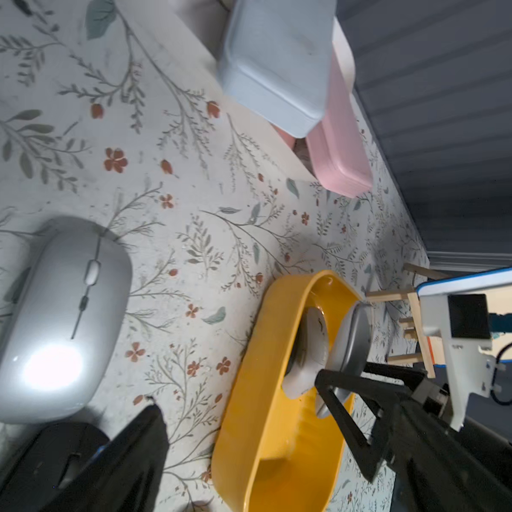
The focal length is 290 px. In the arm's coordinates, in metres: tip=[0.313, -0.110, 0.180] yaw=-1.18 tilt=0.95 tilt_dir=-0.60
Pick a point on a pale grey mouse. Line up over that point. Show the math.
Pale grey mouse: pixel (56, 349)
Going straight down, the gripper lands at: (110, 339)
Error right in the picture ≈ -0.029 m
Error up in the picture ≈ 0.000 m
Picture right, in the arm's axes = (cos(yaw), sin(yaw)) = (cos(-1.18), sin(-1.18)) = (0.381, -0.925)
Picture up, in the arm's axes = (-sin(yaw), cos(yaw)) = (0.925, 0.381)
Move = error right × picture right + error up × picture up = -0.029 × (0.381, -0.925) + 0.000 × (0.925, 0.381) = (-0.011, 0.027) m
New position = tip + move = (0.313, -0.110) + (-0.011, 0.027) = (0.302, -0.083) m
Distance to move = √((-0.011)² + 0.027²) = 0.029 m
Already lined up (within 0.02 m)? 0.029 ≥ 0.02, so no
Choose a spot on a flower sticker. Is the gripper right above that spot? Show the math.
Flower sticker: pixel (116, 162)
Going straight down, the gripper lands at: (110, 339)
Error right in the picture ≈ 0.010 m
Error up in the picture ≈ 0.114 m
Picture right, in the arm's axes = (cos(yaw), sin(yaw)) = (cos(-1.18), sin(-1.18)) = (0.381, -0.925)
Picture up, in the arm's axes = (-sin(yaw), cos(yaw)) = (0.925, 0.381)
Move = error right × picture right + error up × picture up = 0.010 × (0.381, -0.925) + 0.114 × (0.925, 0.381) = (0.109, 0.034) m
New position = tip + move = (0.313, -0.110) + (0.109, 0.034) = (0.422, -0.076) m
Distance to move = √(0.109² + 0.034²) = 0.114 m
Lined up (within 0.02 m)? 0.114 ≥ 0.02, so no
